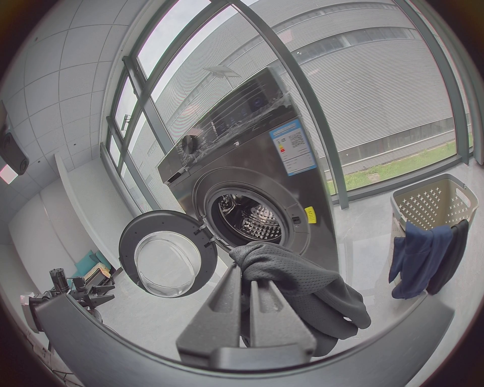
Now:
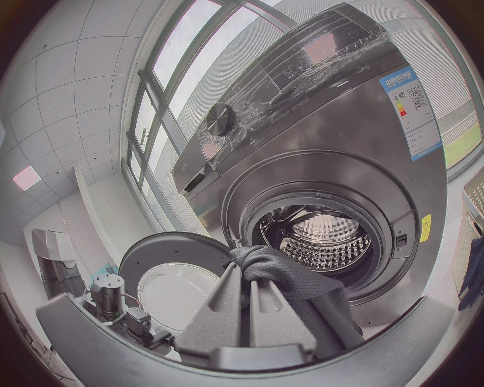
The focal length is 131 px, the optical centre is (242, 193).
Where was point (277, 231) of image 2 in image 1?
[237, 212]
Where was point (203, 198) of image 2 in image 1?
[180, 187]
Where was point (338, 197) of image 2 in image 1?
[251, 191]
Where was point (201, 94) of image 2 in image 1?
[182, 87]
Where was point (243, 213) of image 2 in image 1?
[205, 197]
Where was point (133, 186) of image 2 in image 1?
[112, 171]
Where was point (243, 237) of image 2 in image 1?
[207, 213]
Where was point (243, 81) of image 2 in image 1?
[201, 124]
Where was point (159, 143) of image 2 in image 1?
[140, 129]
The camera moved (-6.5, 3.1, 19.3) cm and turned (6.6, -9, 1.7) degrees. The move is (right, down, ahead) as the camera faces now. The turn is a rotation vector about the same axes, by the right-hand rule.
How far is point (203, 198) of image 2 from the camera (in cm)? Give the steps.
Same point in image 1: (180, 187)
Lens distortion: small
Corrected for the turn = (180, 187) rotated by (-6.6, 9, -1.7) degrees = (204, 203)
Disparity in y = 203 − 198 = 5 px, too small to triangulate
Estimated depth ≈ 35.7 cm
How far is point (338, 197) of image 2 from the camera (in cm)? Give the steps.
Same point in image 1: (251, 191)
Lens distortion: too large to triangulate
Estimated depth ≈ 17.7 cm
